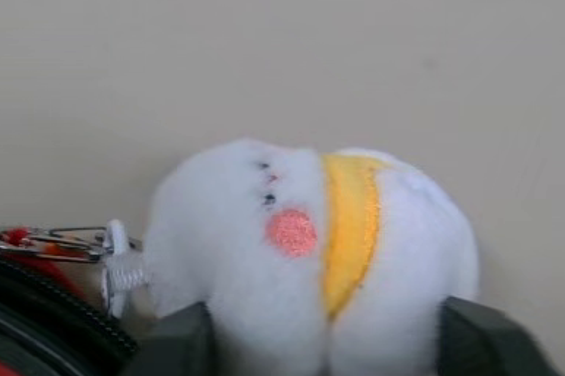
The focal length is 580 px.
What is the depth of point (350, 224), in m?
0.092
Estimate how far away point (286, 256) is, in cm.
8.9
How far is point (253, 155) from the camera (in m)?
0.107
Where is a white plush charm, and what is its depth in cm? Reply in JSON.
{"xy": [324, 261], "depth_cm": 9.0}
